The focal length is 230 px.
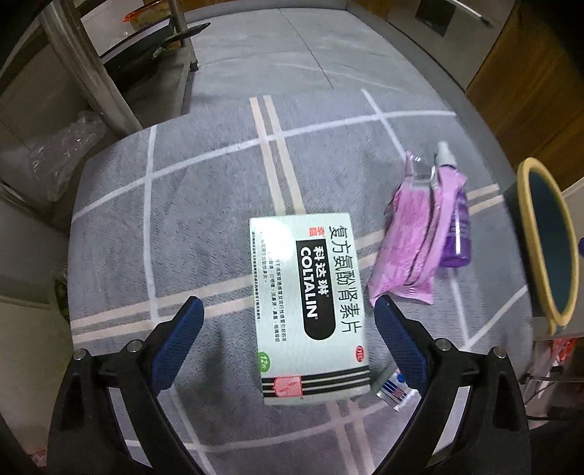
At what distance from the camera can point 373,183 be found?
179 millimetres

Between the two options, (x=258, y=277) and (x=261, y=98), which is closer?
(x=258, y=277)

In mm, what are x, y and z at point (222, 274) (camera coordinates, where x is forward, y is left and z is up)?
(155, 48, -25)

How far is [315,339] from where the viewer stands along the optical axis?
0.412 ft

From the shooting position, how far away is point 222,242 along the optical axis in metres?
0.162

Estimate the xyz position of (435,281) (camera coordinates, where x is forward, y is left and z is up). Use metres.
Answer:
(0.155, -0.122, -0.035)

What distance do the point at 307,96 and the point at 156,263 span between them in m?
0.221

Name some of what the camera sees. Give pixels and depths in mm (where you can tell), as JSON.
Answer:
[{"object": "grey checked bench", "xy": [205, 204], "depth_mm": 170}, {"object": "small blue-and-white wrapper", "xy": [393, 392], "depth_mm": 115}, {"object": "purple spray bottle", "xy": [456, 225], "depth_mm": 139}, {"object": "yellow-rimmed blue bin", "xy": [547, 240]}, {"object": "white-and-green medicine box", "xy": [311, 310], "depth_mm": 131}, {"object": "pink pouch", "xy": [405, 249], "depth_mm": 132}]

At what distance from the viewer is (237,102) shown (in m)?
0.203

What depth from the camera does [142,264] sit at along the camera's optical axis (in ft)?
0.506

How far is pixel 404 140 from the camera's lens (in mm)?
194

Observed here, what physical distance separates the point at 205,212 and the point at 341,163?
12.2cm

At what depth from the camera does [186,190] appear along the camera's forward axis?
6.84 inches

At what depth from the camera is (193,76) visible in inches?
21.78

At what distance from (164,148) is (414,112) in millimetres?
283

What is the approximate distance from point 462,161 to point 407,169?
12.5cm

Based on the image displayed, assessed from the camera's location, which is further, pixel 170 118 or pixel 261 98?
pixel 170 118
